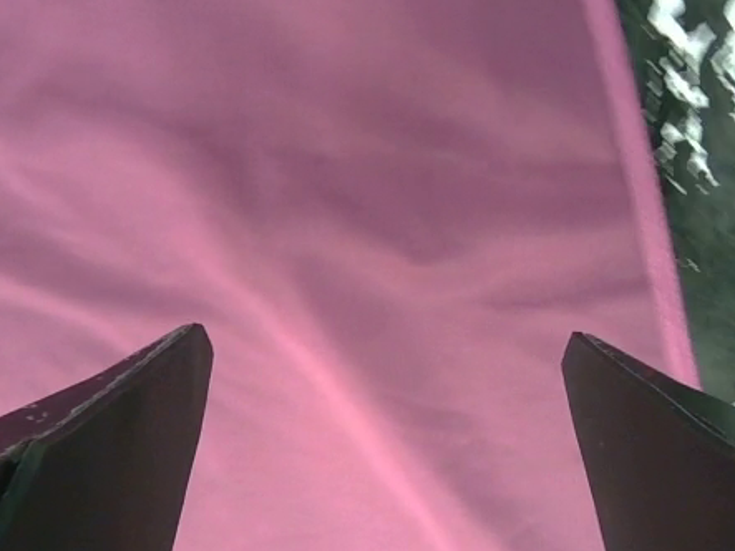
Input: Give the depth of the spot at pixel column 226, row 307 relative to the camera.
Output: around 23.0 centimeters
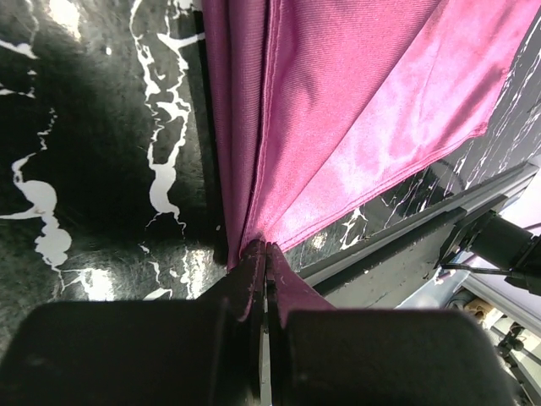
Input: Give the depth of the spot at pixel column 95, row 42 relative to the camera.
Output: around 7.4 centimeters
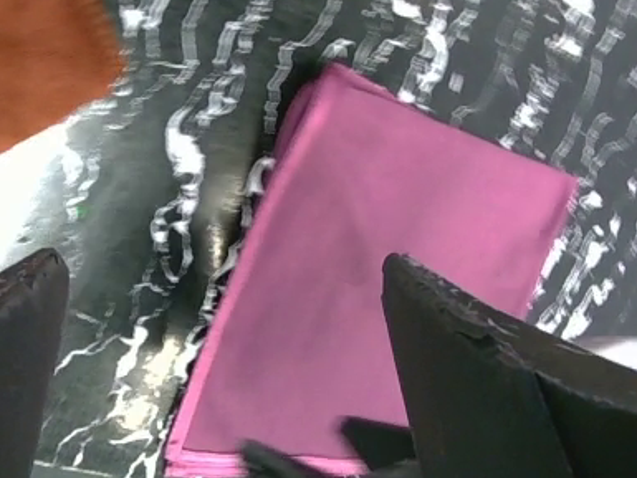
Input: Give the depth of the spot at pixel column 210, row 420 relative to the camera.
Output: around 37.3 centimeters
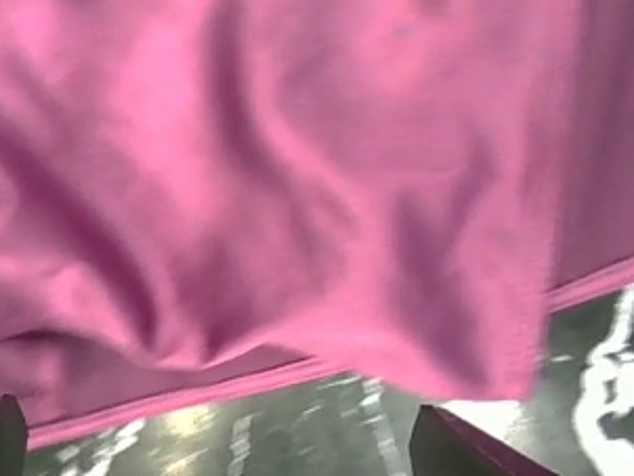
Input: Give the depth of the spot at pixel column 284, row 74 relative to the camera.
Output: around 26.4 centimeters
